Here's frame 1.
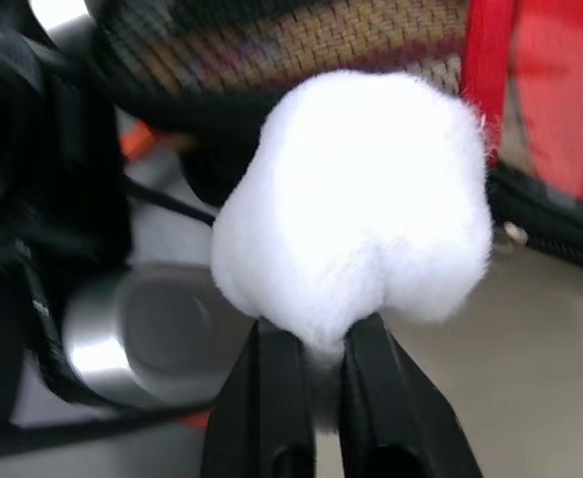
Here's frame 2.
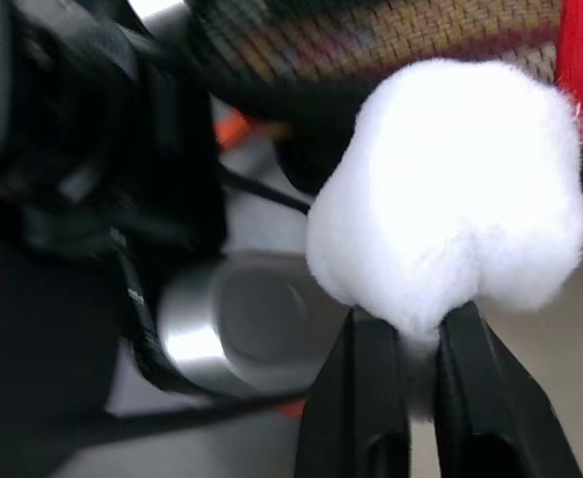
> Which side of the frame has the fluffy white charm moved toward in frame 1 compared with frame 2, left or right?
left
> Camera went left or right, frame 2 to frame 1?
right
